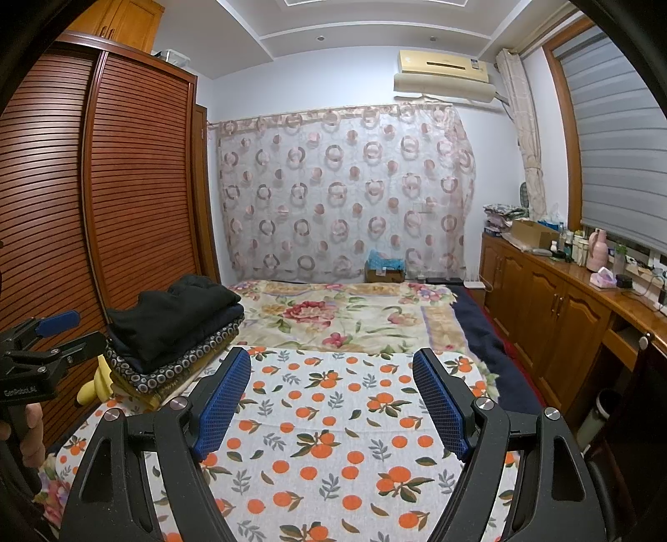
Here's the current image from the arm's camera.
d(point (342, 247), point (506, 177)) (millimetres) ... 1514
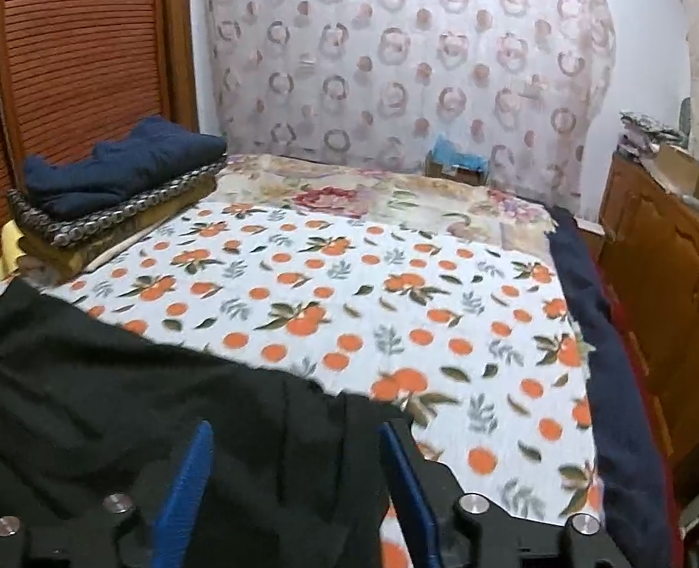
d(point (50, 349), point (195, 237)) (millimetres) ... 210
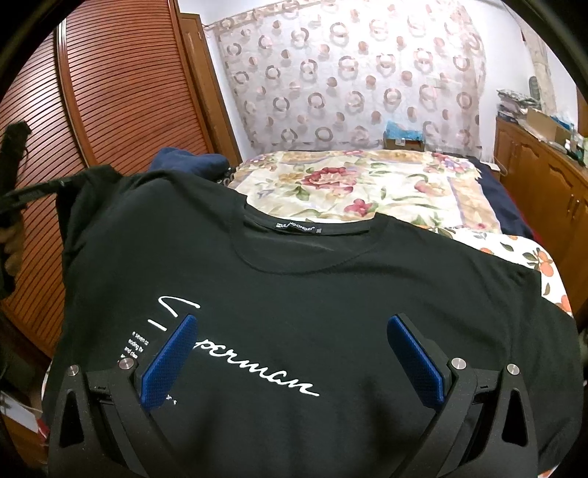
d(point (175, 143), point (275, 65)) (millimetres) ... 1146
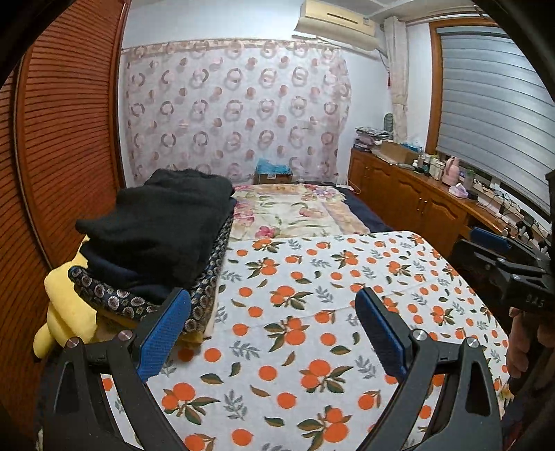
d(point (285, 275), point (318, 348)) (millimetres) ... 132
